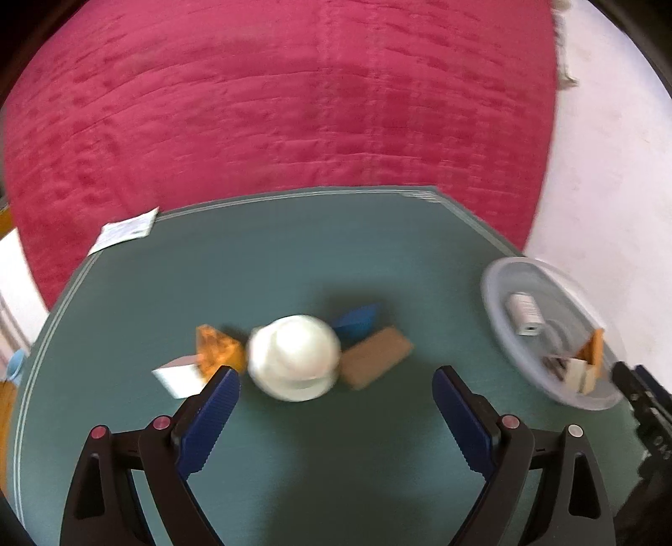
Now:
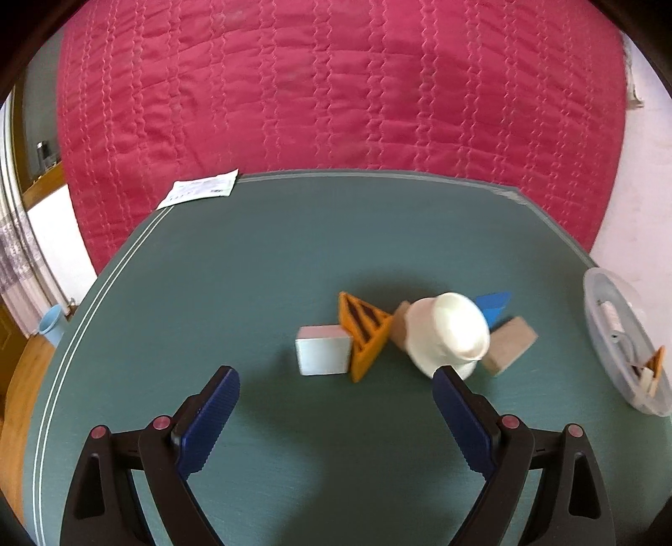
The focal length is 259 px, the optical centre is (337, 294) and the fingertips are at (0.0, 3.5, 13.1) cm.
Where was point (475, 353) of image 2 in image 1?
[317, 373]
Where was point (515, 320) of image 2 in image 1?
[384, 331]
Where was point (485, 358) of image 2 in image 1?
[342, 374]
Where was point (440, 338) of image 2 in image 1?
[279, 362]
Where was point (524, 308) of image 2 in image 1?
[414, 313]
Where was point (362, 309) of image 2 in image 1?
[210, 339]
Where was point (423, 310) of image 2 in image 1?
[265, 336]
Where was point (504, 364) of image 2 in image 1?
[363, 379]
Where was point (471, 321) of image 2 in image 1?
[313, 342]
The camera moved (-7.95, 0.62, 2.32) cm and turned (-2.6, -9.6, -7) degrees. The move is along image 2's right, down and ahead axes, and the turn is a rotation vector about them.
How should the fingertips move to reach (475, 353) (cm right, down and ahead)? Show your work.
Match in image 1: (317, 373)
Lens distortion: too large to triangulate
Estimated depth ≈ 14.5 cm
Right of the camera ≈ 8.8 cm
Down from the camera ≈ 3.8 cm
Offset = (right, down, depth) − fingertips = (8.8, 3.8, 14.5) − (0.0, 3.5, 13.1) = (8.8, 0.3, 1.4) cm
If I closed now, would that point be between the fingertips? no
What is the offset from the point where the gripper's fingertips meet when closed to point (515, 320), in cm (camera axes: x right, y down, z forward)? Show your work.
Match in image 1: (384, 331)
Lens distortion: too large to triangulate
Estimated depth ≈ 17.9 cm
Right of the camera ≈ 14.9 cm
Down from the camera ≈ 2.1 cm
Offset = (right, down, depth) − fingertips = (14.9, 2.1, 17.9) − (0.0, 3.5, 13.1) = (14.9, -1.4, 4.8) cm
If I closed now, would that point be between the fingertips? no
